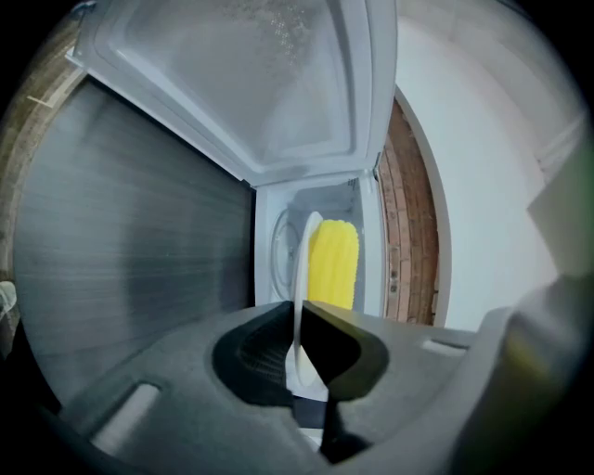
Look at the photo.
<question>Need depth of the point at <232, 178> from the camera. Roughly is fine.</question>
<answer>Roughly 9 inches.</answer>
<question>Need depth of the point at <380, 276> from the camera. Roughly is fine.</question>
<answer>Roughly 8 inches.</answer>
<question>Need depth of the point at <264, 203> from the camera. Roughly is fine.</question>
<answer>Roughly 11 inches.</answer>
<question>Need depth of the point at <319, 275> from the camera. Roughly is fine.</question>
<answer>Roughly 5 inches.</answer>
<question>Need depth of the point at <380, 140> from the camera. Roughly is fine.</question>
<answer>Roughly 6 inches.</answer>
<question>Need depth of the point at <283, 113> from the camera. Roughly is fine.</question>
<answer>Roughly 5 inches.</answer>
